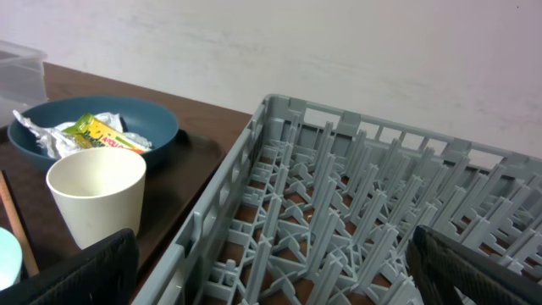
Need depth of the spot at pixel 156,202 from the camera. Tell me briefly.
Approximately 33.8 centimeters.

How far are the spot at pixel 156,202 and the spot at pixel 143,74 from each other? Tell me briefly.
Around 42.3 centimeters, point to point.

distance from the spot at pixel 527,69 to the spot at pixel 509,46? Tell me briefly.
Close to 5.8 centimeters.

